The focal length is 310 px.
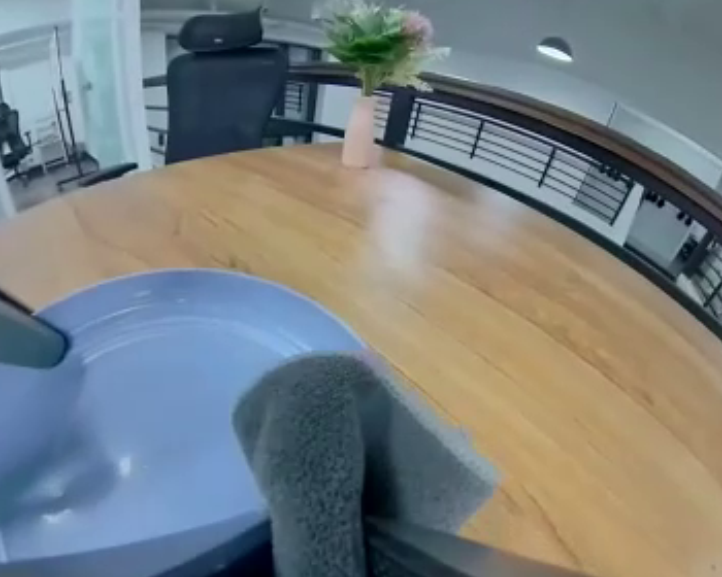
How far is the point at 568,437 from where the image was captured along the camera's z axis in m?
0.18

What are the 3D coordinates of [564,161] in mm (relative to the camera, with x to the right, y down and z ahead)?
(3210, -2122, 4595)

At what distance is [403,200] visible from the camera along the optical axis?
1.607 feet

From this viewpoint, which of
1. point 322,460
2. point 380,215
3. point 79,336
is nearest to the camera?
point 322,460

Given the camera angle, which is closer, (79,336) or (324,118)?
(79,336)

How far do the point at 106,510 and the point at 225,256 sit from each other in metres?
0.23

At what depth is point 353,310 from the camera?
0.806 ft

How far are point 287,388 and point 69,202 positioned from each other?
20.37 inches

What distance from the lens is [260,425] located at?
0.296 feet

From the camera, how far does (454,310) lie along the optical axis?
274mm

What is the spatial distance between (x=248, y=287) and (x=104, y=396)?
113 mm

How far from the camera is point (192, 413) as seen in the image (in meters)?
0.14

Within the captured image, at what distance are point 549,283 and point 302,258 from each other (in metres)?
0.30

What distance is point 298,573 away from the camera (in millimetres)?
57

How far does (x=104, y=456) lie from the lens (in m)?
0.11

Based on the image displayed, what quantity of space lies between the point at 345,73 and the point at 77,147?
407.3 centimetres

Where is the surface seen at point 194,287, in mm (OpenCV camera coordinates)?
(-111, -4, 194)

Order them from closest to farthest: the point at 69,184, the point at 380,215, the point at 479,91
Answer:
the point at 380,215, the point at 479,91, the point at 69,184

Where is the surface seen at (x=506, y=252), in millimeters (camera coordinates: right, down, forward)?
(195, -53, 414)

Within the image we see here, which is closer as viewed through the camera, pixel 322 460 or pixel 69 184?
pixel 322 460

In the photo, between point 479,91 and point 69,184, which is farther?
point 69,184

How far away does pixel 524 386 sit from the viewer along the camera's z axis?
0.706 feet

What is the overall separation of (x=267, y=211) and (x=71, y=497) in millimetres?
346
